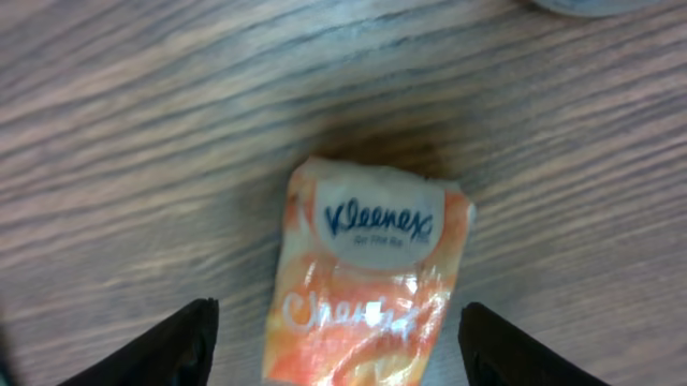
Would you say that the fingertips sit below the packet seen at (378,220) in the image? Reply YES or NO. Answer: YES
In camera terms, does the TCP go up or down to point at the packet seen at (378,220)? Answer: up
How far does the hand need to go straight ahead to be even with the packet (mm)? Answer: 11
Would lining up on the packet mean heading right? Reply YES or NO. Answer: YES
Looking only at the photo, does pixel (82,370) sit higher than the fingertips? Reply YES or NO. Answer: NO
